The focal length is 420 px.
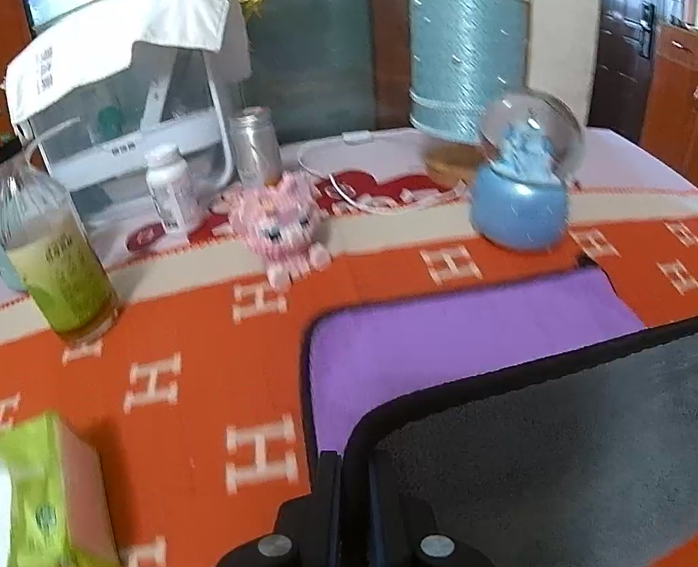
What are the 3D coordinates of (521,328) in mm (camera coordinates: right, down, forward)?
(132, 31, 302)

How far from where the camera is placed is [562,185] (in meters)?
0.35

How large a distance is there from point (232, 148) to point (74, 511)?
0.43 m

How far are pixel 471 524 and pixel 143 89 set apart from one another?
534 millimetres

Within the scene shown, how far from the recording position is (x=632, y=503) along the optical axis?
0.13m

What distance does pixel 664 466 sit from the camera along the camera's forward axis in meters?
0.13

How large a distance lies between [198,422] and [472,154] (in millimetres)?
451

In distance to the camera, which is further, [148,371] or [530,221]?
[530,221]

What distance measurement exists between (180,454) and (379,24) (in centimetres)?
67.5

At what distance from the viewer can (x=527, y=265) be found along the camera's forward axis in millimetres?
372

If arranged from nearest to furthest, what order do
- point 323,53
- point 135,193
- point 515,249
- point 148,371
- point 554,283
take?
point 148,371 < point 554,283 < point 515,249 < point 135,193 < point 323,53

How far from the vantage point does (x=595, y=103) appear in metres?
2.62

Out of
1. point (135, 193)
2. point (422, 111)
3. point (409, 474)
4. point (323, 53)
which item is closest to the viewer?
point (409, 474)

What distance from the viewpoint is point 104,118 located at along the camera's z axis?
1.494 feet

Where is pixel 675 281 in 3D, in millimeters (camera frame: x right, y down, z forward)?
(344, -20, 350)

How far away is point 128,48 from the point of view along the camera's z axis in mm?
354

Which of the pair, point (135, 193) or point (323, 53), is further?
point (323, 53)

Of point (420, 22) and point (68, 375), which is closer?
point (68, 375)

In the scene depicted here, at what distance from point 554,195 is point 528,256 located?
2.62 inches

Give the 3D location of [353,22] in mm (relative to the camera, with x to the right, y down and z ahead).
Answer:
(7, -431, 594)

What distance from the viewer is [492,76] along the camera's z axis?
394 mm

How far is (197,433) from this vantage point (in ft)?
0.85

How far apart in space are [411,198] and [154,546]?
1.392 ft
